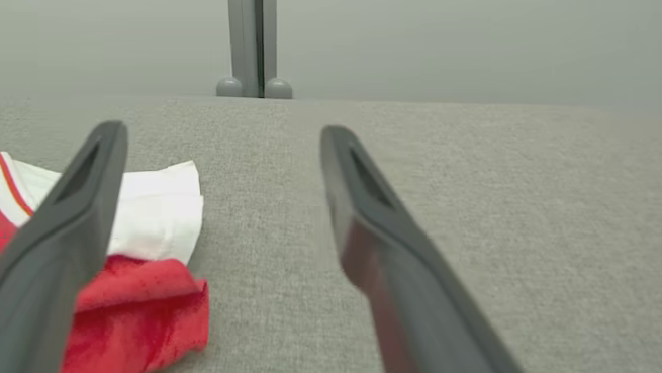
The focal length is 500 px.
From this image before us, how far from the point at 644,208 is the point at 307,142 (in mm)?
193

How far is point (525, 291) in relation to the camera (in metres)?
0.249

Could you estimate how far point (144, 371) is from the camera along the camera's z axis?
184mm

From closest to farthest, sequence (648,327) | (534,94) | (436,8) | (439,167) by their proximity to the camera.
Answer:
1. (648,327)
2. (439,167)
3. (436,8)
4. (534,94)

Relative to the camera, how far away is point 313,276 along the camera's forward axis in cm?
24.0

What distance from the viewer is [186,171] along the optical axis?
0.277 meters

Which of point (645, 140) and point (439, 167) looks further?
point (645, 140)

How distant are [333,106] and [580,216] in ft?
0.610

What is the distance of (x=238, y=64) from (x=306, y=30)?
0.361 feet

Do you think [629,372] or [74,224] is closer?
[74,224]

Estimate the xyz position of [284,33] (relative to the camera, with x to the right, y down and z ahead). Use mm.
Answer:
(-61, -206, 647)

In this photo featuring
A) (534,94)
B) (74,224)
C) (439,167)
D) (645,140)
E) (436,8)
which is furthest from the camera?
(534,94)

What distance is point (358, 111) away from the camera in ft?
1.291

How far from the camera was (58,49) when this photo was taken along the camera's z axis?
65.2 cm

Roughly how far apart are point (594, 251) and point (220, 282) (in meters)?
0.185

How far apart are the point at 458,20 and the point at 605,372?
505mm

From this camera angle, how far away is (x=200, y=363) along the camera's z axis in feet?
0.658

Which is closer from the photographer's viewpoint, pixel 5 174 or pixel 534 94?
pixel 5 174

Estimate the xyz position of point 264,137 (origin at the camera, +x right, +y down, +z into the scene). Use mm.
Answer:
(-47, -34, 342)

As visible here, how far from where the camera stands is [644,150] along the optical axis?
14.27 inches

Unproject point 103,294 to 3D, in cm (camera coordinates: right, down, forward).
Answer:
(-8.0, 3.9, 17.0)

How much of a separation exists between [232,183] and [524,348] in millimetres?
163

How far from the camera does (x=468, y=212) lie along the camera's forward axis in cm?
29.0
